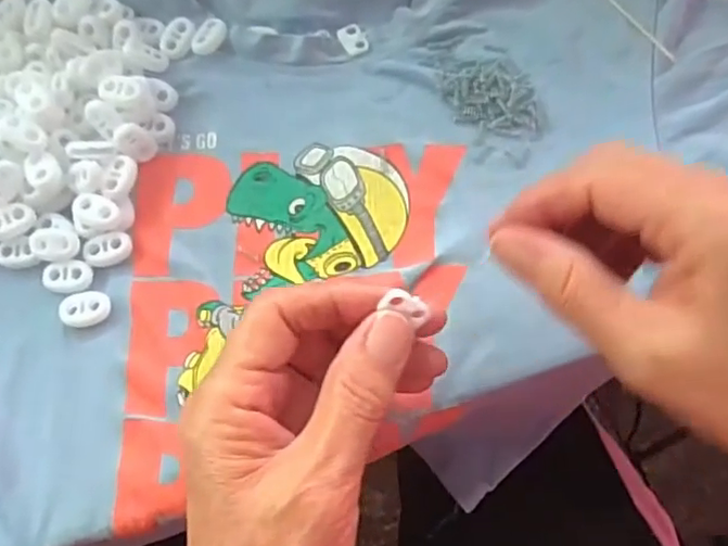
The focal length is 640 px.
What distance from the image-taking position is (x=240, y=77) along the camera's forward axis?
33.1 cm

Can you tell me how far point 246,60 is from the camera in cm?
33.2

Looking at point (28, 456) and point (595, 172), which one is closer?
point (595, 172)

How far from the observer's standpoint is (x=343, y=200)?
307 millimetres

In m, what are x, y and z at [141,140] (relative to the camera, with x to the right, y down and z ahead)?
(-0.107, -0.063, 0.312)

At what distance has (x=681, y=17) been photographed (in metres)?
0.319

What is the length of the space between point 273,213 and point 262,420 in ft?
0.419

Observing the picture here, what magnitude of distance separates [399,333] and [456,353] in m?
0.073

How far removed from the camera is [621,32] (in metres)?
0.318

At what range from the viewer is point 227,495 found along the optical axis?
0.644ft

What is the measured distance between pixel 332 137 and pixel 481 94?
0.075m

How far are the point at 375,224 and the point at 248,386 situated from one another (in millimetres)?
119

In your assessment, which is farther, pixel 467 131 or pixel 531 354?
pixel 467 131

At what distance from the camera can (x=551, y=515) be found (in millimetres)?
384

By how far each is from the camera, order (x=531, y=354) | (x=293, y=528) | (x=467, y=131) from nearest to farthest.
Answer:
1. (x=293, y=528)
2. (x=531, y=354)
3. (x=467, y=131)

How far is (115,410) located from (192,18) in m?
0.203

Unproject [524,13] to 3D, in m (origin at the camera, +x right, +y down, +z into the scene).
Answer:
(0.082, -0.132, 0.326)

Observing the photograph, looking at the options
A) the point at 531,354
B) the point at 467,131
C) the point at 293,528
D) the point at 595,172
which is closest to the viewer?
the point at 293,528

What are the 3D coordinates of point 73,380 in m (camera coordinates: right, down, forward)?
(-0.129, 0.048, 0.291)

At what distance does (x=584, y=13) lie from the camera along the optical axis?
0.323m

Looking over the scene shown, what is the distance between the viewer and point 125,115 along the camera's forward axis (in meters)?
0.316

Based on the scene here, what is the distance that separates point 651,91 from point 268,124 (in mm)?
187
